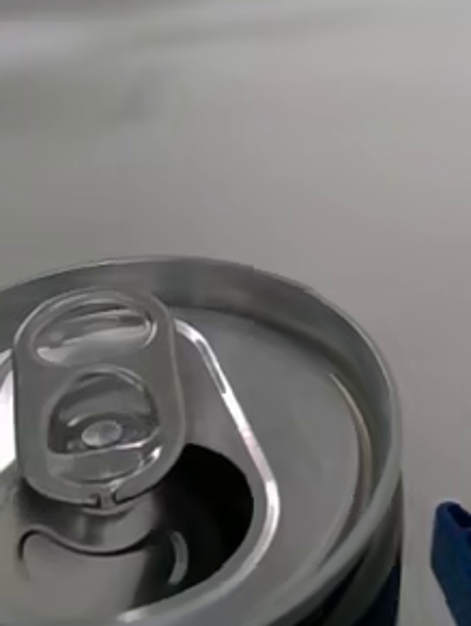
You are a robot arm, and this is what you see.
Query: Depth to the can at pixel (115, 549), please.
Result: It's about 2.7 in away.
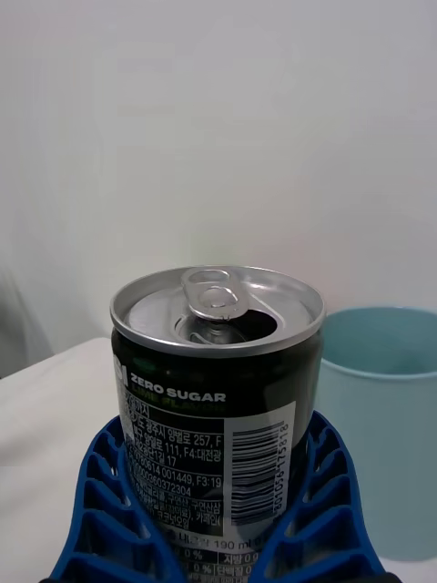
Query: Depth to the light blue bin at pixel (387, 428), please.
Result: It's about 12.4 in away.
